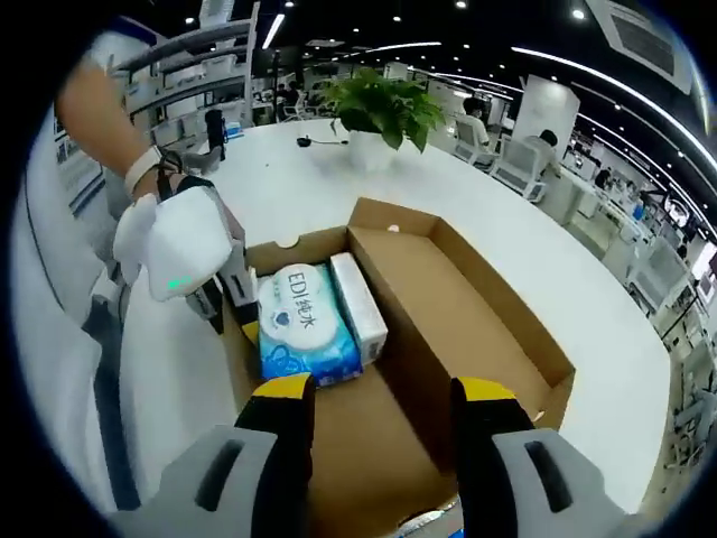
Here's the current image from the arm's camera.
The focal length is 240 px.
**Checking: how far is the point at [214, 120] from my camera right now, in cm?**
59.4 cm from the camera.

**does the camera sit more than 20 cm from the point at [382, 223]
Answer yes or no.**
yes

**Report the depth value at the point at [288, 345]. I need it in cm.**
I'd say 19.8 cm.

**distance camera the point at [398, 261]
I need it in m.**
Close to 0.266 m.

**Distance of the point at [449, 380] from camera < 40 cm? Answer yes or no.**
yes

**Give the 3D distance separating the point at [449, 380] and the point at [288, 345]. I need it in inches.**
Looks like 5.6 in.

